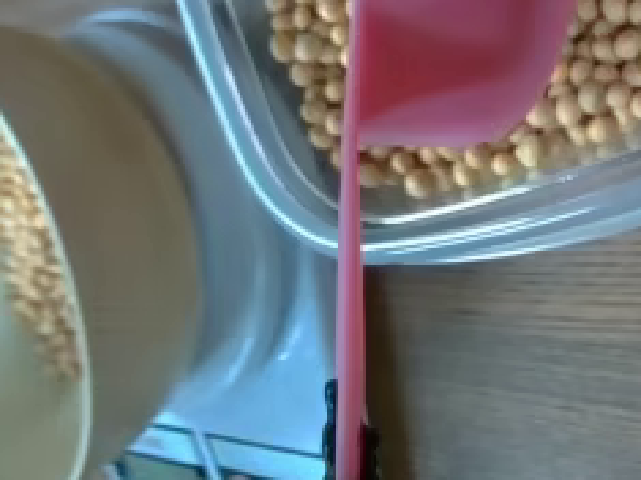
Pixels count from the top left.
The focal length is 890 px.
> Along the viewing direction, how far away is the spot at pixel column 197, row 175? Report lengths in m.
around 0.273 m
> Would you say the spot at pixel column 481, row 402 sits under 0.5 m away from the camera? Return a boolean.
true
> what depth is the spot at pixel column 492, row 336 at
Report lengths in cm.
around 27.2 cm
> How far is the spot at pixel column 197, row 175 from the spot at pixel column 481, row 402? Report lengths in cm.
around 11.4 cm
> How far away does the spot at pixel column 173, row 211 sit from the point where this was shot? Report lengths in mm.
around 260 mm
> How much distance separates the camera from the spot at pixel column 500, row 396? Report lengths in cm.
around 27.6 cm
